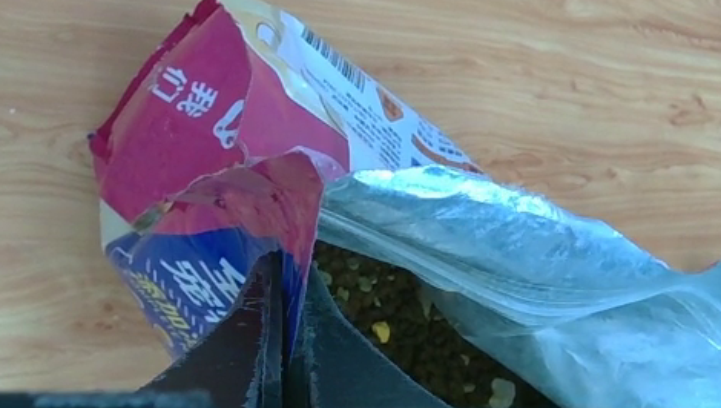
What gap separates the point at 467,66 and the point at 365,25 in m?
0.093

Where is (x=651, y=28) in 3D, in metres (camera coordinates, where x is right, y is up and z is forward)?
(0.265, 0.162, 0.635)

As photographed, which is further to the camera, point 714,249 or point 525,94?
point 714,249

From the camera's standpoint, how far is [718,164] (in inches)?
26.33

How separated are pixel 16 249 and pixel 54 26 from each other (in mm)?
134

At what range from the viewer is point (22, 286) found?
0.361 meters

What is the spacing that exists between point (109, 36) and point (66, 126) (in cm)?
6.3

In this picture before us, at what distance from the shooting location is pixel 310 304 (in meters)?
0.117

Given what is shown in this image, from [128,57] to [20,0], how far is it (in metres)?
0.069

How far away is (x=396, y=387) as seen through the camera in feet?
0.275

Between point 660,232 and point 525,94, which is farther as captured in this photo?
point 660,232

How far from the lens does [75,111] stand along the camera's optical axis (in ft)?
1.249

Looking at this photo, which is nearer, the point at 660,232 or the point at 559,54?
the point at 559,54

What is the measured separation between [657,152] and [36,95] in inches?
20.65

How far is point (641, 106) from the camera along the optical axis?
621mm

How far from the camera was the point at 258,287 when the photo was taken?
0.126 m

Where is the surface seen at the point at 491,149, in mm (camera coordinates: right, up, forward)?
(101, 43, 534)

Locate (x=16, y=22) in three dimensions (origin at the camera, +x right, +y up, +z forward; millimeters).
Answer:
(-201, 106, 366)

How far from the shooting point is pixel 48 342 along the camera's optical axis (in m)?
0.366

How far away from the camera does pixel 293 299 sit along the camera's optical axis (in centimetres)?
11.9
